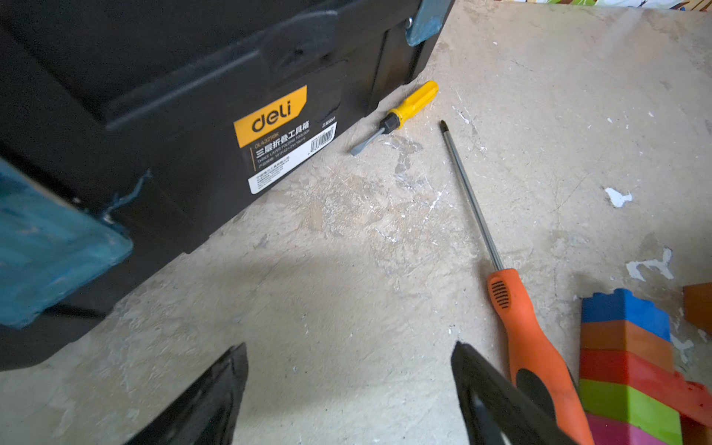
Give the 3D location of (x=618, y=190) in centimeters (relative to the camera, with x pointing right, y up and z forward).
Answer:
(27.3, 2.6, 25.6)

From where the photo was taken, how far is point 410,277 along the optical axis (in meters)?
0.190

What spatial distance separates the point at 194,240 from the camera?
0.163 meters

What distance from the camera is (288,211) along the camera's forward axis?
0.199 meters

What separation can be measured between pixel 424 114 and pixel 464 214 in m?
0.110

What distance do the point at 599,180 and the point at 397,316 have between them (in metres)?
0.258

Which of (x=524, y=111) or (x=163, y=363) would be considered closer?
(x=163, y=363)

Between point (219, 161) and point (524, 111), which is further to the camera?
point (524, 111)

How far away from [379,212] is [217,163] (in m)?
0.123

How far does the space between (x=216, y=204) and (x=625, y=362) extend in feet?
0.893

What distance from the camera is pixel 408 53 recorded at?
0.222m

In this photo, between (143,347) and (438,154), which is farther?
(438,154)

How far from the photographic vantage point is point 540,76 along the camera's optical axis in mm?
318

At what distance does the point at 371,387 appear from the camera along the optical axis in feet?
0.521

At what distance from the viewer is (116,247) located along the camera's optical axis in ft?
0.326

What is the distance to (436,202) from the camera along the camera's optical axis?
0.221 m

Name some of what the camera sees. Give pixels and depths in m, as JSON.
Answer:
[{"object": "black toolbox", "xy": [192, 115], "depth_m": 0.096}, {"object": "orange-handled screwdriver", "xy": [528, 335], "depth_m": 0.162}, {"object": "small yellow screwdriver", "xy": [408, 107], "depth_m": 0.241}]

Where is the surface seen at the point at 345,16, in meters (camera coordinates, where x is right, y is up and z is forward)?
(-0.004, 0.094, 0.125)
